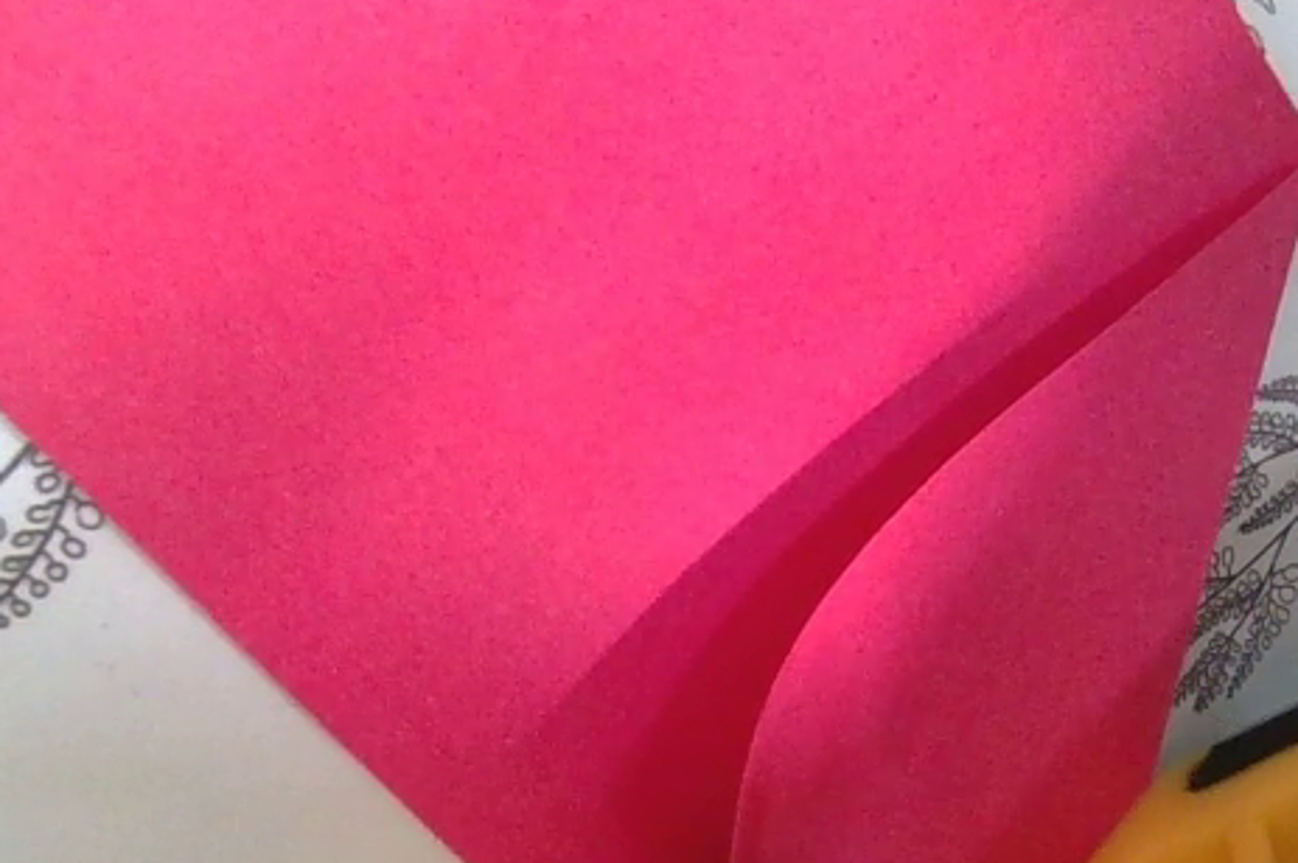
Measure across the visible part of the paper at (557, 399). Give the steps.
Physical size: about 10.4 cm
Edges: (1, 399), (1243, 399)
Apparent size = 1243 - 1 = 1242 px
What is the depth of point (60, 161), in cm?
6.7
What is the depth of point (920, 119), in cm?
8.8
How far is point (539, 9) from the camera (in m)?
0.076
